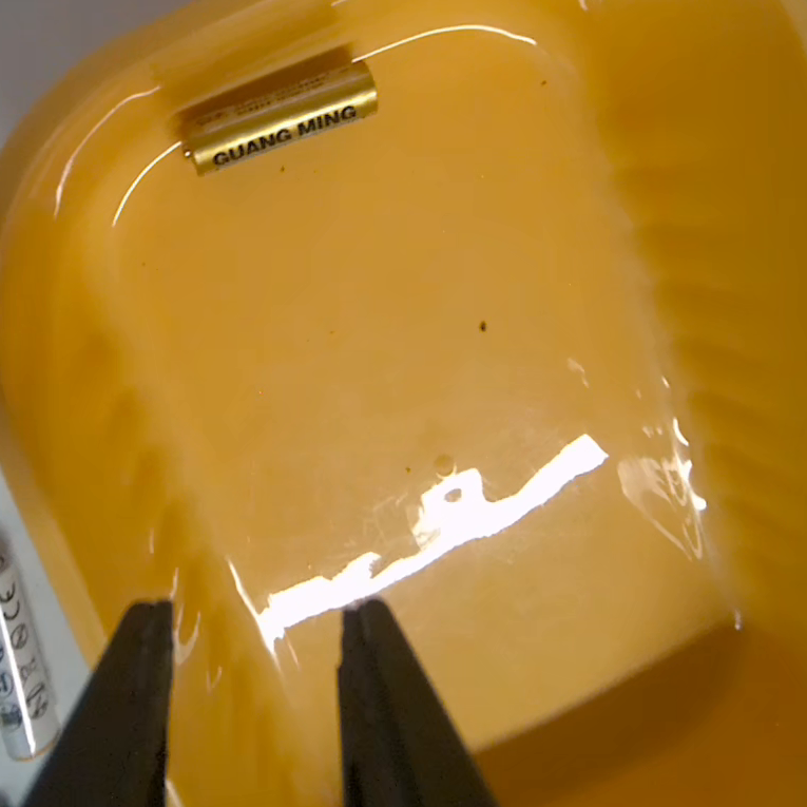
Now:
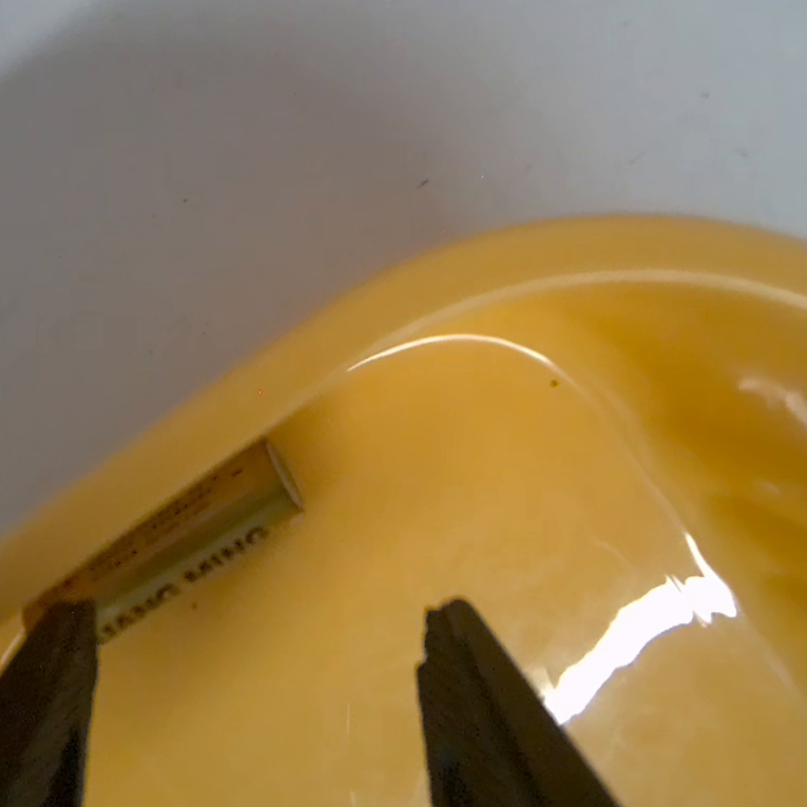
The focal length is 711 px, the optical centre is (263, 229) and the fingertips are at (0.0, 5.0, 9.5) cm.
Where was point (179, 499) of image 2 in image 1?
[294, 69]
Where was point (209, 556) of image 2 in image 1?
[314, 116]
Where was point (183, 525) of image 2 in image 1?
[302, 93]
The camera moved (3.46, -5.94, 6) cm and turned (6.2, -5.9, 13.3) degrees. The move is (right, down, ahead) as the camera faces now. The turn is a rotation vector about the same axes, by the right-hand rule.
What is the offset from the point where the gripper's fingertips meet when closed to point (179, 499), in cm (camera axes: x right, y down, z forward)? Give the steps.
Match in image 1: (294, 69)
Lens distortion: small, but non-square pixels can throw off triangulation
Depth: about 11.4 cm
Right of the camera: about -1.3 cm
Down from the camera: about 4.1 cm
From the fingertips = (right, down, depth) - fingertips = (-1.3, 4.1, 11.4) - (0.0, 5.0, 9.5) = (-1.3, -0.9, 1.9) cm
Between the fingers? no
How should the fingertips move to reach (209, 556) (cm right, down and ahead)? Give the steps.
Match in image 1: (314, 116)
Lens distortion: small, but non-square pixels can throw off triangulation
Depth: about 11.2 cm
Right of the camera: about -0.9 cm
Down from the camera: about 4.8 cm
From the fingertips = (right, down, depth) - fingertips = (-0.9, 4.8, 11.2) - (0.0, 5.0, 9.5) = (-0.9, -0.2, 1.7) cm
Between the fingers? no
